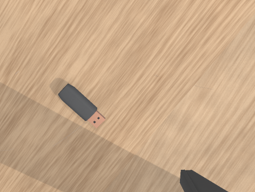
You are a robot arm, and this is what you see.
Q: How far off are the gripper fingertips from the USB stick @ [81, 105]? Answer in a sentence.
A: The distance separating the USB stick @ [81, 105] from the fingertips is 11.3cm.
